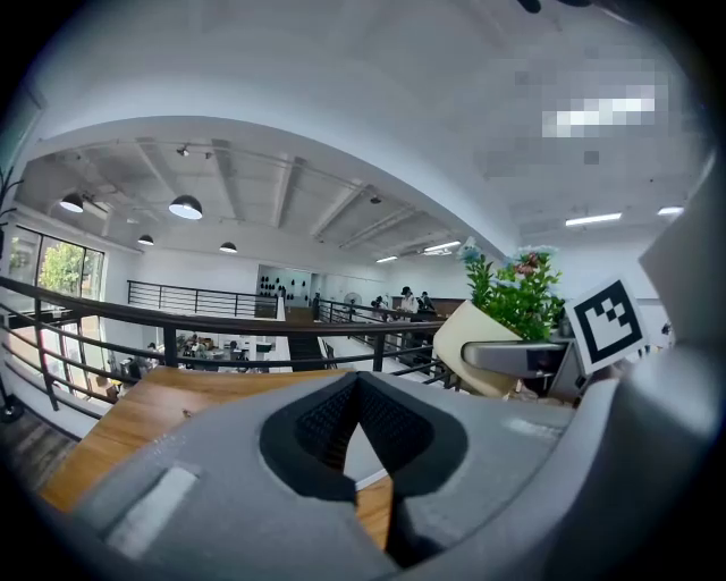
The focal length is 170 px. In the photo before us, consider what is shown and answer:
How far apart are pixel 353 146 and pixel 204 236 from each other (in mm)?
6886

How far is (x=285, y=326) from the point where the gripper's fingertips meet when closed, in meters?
0.953

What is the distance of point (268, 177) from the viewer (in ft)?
11.545

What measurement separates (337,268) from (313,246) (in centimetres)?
138.9

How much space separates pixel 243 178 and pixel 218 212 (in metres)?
2.347

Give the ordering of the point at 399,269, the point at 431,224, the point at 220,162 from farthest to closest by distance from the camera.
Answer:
the point at 399,269 > the point at 431,224 > the point at 220,162

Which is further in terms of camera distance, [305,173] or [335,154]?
[305,173]

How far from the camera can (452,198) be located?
69.86 inches

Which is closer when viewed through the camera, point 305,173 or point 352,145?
point 352,145

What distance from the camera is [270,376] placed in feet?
2.385

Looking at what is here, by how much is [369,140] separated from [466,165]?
1.958 metres

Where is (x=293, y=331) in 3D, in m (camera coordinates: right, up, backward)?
(-0.392, -0.255, -0.945)

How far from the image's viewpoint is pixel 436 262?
250.91 inches

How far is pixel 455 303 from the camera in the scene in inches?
224.30

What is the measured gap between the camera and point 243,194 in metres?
4.096

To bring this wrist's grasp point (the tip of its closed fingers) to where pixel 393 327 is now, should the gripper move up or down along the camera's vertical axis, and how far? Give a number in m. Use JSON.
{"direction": "down", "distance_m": 0.258}

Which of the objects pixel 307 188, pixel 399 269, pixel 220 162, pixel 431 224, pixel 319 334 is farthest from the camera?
pixel 399 269

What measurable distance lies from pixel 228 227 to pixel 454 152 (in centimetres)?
720.7

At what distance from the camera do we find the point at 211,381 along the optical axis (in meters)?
0.534

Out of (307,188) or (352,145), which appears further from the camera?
(307,188)

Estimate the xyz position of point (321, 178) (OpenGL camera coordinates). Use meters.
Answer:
(-0.921, 2.590, -3.608)

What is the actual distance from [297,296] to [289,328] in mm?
6529

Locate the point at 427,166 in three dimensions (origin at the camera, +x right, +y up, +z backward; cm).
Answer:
(72.7, 133.7, -158.1)

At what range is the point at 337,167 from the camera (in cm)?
125.5

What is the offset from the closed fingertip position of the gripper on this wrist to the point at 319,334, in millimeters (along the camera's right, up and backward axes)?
(-263, -232, -915)

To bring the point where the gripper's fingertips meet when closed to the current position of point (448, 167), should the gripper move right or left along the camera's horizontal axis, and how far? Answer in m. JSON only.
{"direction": "right", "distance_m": 1.134}

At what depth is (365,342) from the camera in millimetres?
4134
